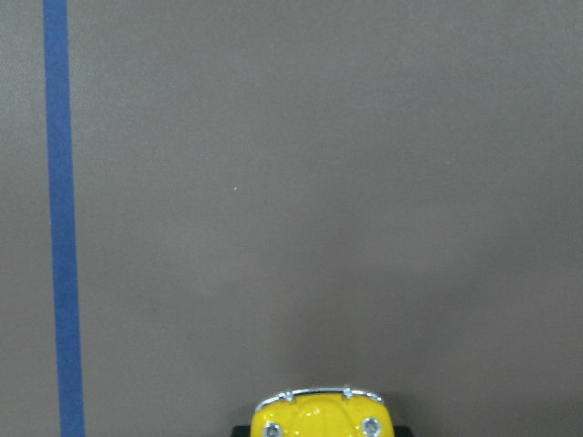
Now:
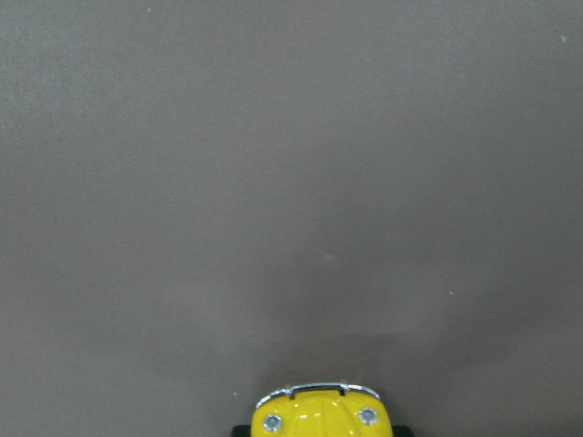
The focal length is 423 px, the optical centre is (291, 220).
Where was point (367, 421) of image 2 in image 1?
moved
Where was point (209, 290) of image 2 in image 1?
out of view
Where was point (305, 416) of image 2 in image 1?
moved
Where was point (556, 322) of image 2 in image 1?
out of view
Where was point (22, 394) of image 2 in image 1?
out of view
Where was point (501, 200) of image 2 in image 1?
[558, 364]
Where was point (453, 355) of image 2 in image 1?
out of view
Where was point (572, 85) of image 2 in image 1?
out of view
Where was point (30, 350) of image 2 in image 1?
out of view
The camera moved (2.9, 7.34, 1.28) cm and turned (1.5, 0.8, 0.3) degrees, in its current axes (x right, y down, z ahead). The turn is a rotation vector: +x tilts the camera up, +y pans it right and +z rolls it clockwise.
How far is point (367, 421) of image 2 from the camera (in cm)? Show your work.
Same point in image 1: it moved, so can't triangulate
Depth by eye ≈ 13.6 cm
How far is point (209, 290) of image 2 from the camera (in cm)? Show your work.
Same point in image 1: out of view, so can't triangulate
Depth by eye ≈ 16.3 cm
